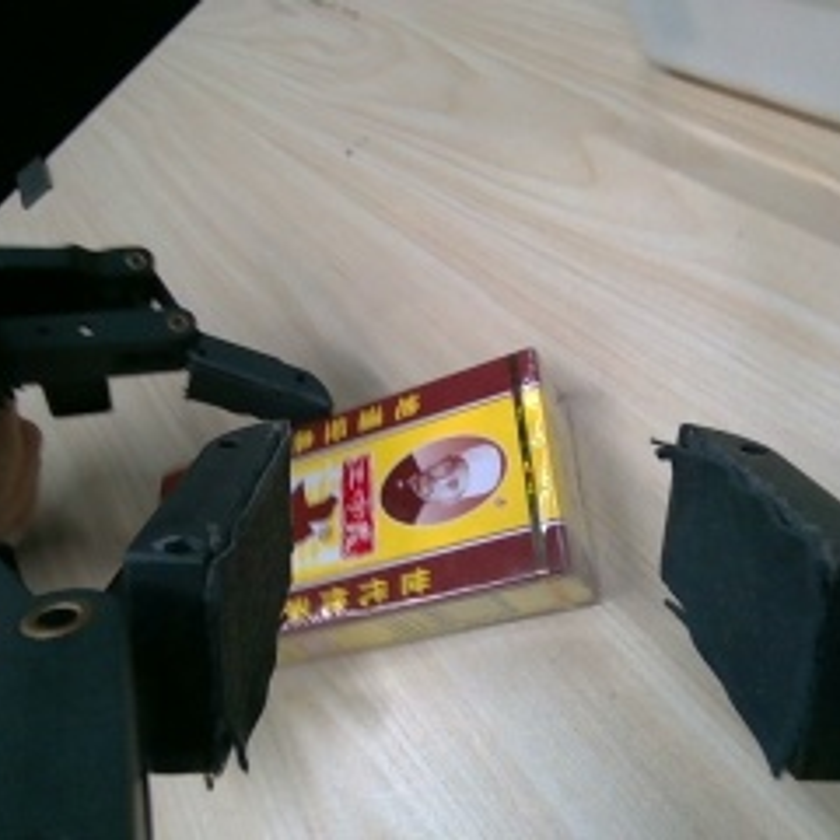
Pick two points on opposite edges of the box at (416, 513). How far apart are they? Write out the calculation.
Actual span ≈ 6.0 cm
Opposite edges: (393, 398), (441, 632)
Span in the image = √((441 - 393)² + (632 - 398)²) = 239 px
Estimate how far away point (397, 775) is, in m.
0.178
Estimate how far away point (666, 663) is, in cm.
16.0
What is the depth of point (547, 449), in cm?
17.1
